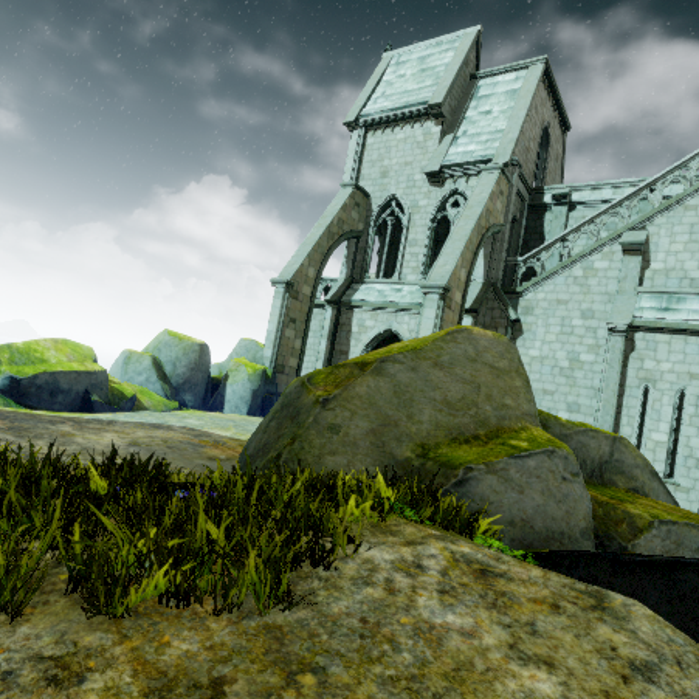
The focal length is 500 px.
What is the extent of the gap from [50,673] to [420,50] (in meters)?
31.5

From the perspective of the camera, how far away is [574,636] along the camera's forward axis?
9.02 feet

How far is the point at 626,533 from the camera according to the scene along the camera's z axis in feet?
26.9

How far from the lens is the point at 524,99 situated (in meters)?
23.3

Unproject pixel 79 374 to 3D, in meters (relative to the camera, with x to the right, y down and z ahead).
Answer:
(-7.04, 0.65, 12.26)

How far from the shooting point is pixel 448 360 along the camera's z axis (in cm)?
914

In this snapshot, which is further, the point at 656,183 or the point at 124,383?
the point at 656,183

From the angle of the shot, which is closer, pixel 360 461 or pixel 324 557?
pixel 324 557

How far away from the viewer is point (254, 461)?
787cm

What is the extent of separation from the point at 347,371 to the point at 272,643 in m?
6.61

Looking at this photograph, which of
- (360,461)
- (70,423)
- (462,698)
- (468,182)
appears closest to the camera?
(462,698)

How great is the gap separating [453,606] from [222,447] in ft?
26.7

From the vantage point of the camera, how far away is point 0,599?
226 centimetres

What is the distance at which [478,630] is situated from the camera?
2.68 metres

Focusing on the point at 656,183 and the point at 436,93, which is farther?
the point at 436,93

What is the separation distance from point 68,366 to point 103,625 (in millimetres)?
11539

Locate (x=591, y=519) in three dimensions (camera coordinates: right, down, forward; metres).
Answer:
(3.58, 2.56, 7.86)

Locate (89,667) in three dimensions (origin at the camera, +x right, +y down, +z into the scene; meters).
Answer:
(-1.13, 1.38, 2.04)

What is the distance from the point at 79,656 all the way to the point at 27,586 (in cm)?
53

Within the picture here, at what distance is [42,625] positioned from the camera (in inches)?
89.3

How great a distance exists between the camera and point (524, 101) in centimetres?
2324

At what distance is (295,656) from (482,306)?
780 inches

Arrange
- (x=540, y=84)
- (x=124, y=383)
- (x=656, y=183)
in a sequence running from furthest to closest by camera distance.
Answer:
(x=540, y=84) > (x=656, y=183) > (x=124, y=383)
